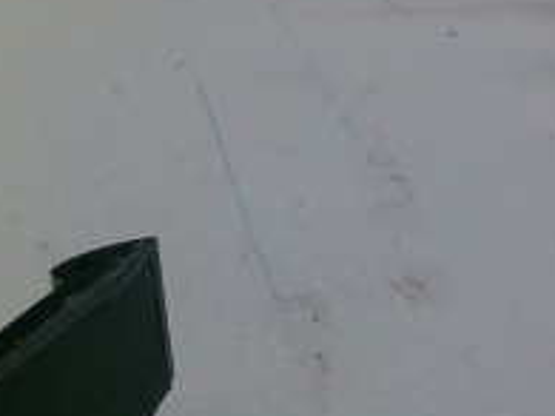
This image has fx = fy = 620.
Question: Please tell me the depth of point column 456, row 263 as seen from the camera. Answer in metres. Reply in plain English.
Answer: Depth: 0.203 meters.

Question: Please tell me the depth of point column 482, row 232 as seen from the camera. Answer in metres. Reply in plain English.
Answer: Depth: 0.215 meters.

Question: Please tell me the depth of point column 476, row 220 as seen from the camera. Answer in metres. Reply in plain English.
Answer: Depth: 0.220 meters.

Question: Please tell me the depth of point column 64, row 252 as seen from the camera. Answer in metres. Reply in plain English.
Answer: Depth: 0.204 meters.

